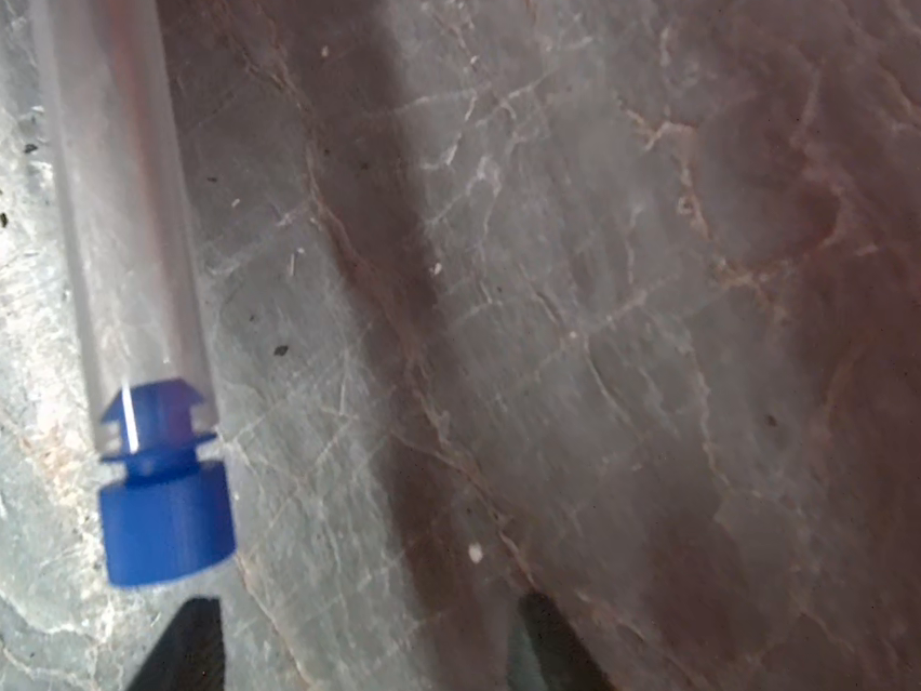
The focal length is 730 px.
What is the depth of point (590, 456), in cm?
14.6
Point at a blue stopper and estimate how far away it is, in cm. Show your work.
Position in the image: (169, 533)
Endpoints: (101, 490), (225, 473)
Size in the image = √((225 - 101)² + (490 - 473)²) = 125 px
Physical size ≈ 1.5 cm
Distance from the camera = focal length · physical size / size in the image = 730 · 1.5 / 125 = 8.8 cm
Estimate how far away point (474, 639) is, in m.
0.146
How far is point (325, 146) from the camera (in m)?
0.149
